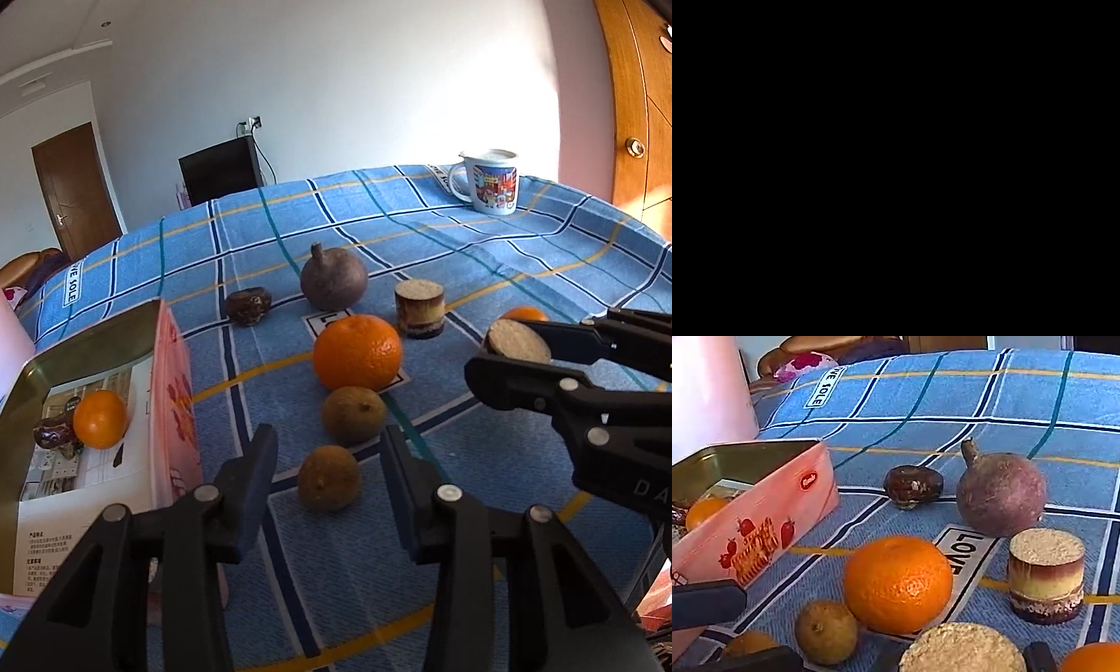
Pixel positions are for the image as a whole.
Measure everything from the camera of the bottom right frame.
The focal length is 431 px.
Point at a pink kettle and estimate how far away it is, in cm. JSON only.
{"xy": [694, 374], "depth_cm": 40.6}
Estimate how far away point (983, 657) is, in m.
0.11
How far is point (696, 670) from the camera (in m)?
0.11
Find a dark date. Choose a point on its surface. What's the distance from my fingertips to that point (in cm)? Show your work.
Where the fingertips would meet: at (964, 661), depth ≈ 12.9 cm
Dark date: at (912, 485), depth ≈ 26.8 cm
Ahead = object depth - fingertip depth = 26.8 - 12.9 = 13.9 cm
Right of the fingertips ≈ -3.2 cm
Down from the fingertips ≈ -7.3 cm
Distance = sqrt(ahead^2 + right^2 + down^2) = sqrt(13.9^2 + (-3.2)^2 + (-7.3)^2) = 16.0 cm
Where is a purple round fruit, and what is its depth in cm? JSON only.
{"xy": [1002, 493], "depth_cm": 21.7}
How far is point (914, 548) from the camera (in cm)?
17.7
